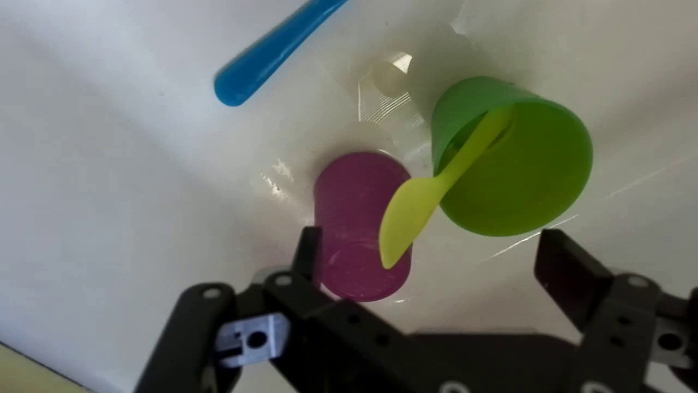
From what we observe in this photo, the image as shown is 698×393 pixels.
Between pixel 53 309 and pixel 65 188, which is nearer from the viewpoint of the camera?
pixel 53 309

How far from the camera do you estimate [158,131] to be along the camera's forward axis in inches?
10.38

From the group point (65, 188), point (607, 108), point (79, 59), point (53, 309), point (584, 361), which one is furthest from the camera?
point (607, 108)

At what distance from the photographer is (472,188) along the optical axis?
24.4 cm

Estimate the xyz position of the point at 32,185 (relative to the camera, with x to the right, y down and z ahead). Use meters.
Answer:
(-0.153, -0.006, 0.192)

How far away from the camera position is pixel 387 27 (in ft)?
0.79

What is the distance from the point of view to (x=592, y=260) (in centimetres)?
12.8

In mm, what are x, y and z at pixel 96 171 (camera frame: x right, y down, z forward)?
(-140, -14, 220)

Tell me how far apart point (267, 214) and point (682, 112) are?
0.960ft

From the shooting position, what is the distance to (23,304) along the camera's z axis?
17.0cm

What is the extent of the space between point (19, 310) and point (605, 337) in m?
0.21

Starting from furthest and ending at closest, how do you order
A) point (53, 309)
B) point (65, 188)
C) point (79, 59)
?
point (79, 59)
point (65, 188)
point (53, 309)

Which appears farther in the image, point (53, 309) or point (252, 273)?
point (252, 273)

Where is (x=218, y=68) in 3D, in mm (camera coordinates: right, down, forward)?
(-85, -83, 256)

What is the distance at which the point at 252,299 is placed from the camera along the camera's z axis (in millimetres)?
113

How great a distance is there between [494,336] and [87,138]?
23.3 centimetres

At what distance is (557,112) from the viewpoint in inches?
7.31

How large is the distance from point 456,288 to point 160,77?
0.923 feet

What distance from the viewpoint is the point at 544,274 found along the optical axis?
0.15 metres

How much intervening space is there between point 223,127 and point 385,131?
4.42 inches

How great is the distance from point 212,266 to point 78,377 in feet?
0.29

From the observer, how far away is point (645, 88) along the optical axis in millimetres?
256
